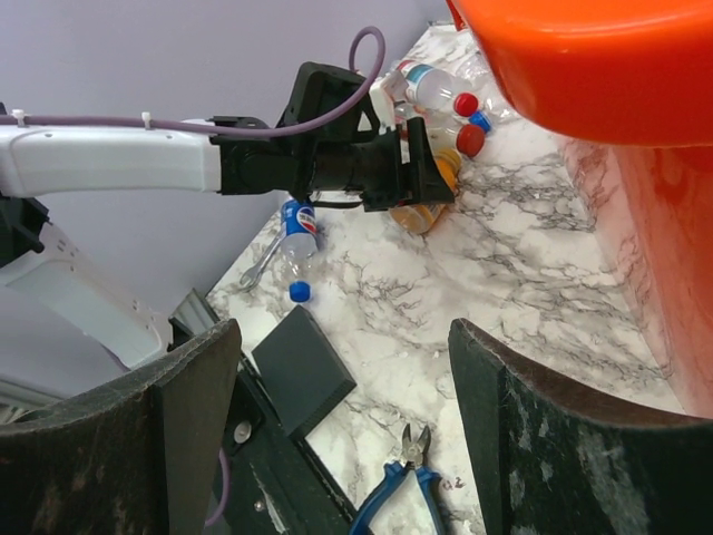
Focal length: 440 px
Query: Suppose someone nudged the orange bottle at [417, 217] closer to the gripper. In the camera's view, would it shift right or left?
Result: Left
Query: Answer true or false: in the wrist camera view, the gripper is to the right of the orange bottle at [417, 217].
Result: False
